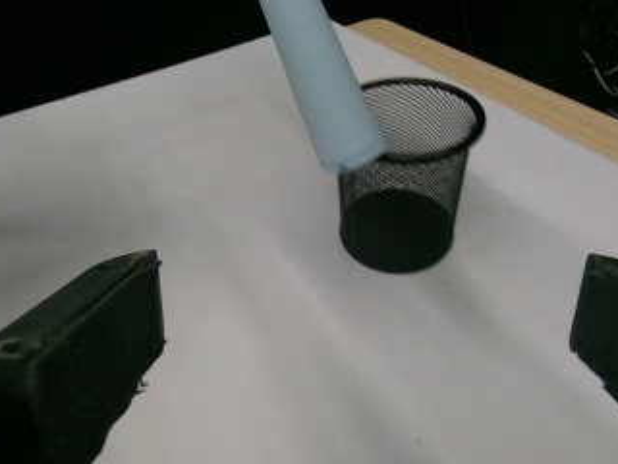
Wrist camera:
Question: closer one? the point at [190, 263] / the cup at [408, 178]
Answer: the cup at [408, 178]

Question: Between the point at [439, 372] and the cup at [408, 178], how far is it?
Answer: 11.0 cm

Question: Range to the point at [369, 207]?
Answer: 25.3 cm

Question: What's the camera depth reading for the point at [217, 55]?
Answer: 56.8 cm

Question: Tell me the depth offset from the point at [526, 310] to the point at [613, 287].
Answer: -18.4 cm

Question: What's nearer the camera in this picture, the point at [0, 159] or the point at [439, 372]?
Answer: the point at [439, 372]

